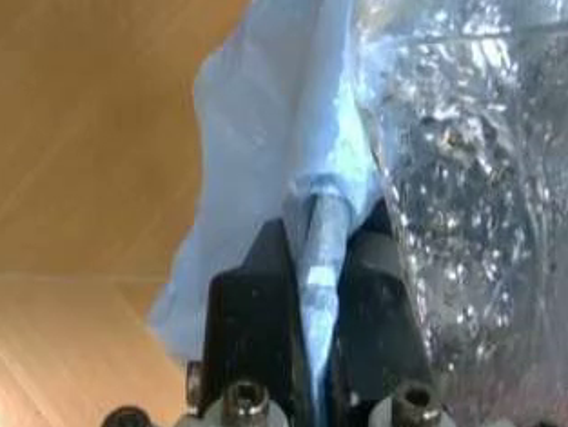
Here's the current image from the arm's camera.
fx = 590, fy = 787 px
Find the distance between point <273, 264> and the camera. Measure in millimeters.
Roughly 101 mm.

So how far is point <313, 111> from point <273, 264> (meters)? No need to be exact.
Roughly 0.02 m.

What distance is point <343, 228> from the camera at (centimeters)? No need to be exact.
Roughly 10 cm.

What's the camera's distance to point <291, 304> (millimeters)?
Roughly 94 mm.

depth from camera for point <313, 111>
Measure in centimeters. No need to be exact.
Roughly 10 cm.

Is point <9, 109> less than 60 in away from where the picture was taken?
Yes.

